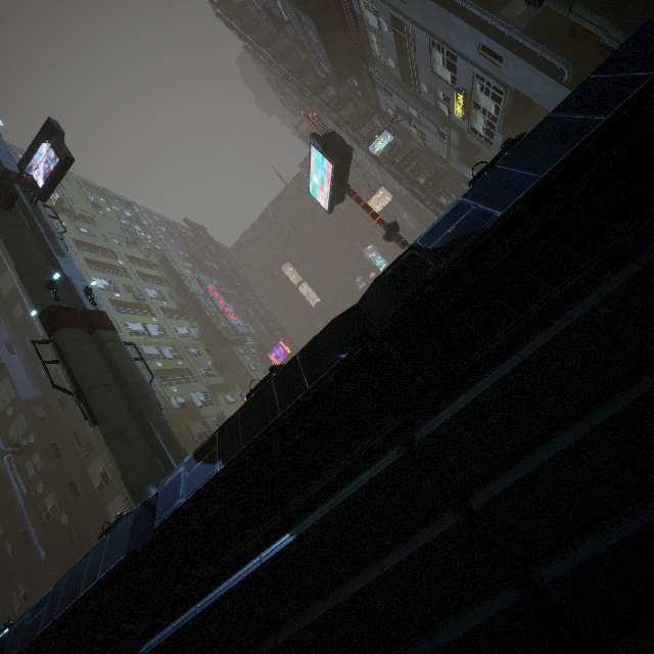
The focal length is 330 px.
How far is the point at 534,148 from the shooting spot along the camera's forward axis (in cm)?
461

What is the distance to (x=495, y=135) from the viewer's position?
1819 centimetres

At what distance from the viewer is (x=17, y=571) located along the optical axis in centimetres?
2148

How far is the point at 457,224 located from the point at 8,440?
31.4 meters

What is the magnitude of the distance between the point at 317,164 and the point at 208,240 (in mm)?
50296

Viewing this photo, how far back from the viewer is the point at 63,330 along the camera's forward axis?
36.7 feet

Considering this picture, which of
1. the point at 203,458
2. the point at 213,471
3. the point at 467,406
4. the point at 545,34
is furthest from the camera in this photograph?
the point at 545,34

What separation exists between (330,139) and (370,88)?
1779cm

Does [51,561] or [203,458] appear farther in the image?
[51,561]

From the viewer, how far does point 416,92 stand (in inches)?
843

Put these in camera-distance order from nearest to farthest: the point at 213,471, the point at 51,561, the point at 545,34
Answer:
the point at 213,471 < the point at 545,34 < the point at 51,561

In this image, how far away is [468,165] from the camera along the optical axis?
2345 centimetres

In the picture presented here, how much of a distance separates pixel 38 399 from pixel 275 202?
59.9 metres

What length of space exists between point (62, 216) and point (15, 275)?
13.1 m

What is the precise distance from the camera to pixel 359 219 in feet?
215

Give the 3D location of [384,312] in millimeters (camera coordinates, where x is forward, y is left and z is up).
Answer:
(5105, -901, 231)

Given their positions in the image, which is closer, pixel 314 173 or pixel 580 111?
pixel 580 111

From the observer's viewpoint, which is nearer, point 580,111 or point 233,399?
point 580,111

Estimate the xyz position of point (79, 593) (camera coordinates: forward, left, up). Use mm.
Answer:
(6711, 5086, -5463)

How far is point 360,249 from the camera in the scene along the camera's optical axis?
2623 inches

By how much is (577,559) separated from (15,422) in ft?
103

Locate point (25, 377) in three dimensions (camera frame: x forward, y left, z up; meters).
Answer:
(23.80, 21.97, -3.68)

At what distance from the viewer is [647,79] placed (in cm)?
397
